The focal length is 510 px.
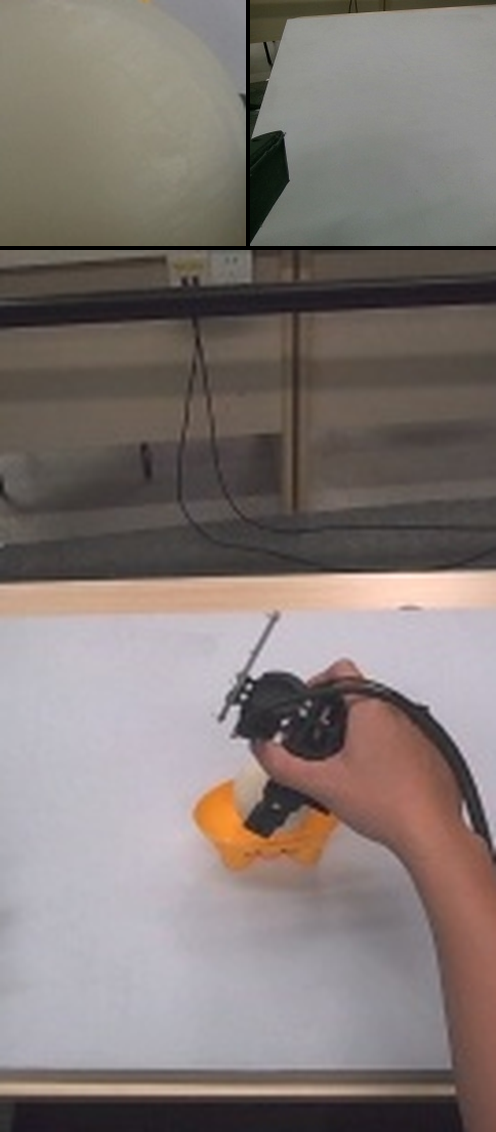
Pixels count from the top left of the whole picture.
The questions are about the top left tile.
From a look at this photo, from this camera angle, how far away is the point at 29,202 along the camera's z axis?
73 millimetres

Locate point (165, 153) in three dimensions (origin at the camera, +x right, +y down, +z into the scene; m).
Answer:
(0.005, 0.004, 0.076)

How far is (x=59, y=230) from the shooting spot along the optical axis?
7.4 centimetres

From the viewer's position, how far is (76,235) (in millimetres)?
74

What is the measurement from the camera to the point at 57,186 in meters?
0.073

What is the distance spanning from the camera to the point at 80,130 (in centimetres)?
7.3

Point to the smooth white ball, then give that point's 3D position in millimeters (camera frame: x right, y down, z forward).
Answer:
[57,177], at (-9, 8, 73)

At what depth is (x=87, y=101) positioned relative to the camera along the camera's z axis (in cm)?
7.3

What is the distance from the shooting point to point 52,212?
2.88 inches

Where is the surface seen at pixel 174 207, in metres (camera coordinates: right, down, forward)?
(0.007, 0.012, 0.077)

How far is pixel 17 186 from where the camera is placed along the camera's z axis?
0.238 ft
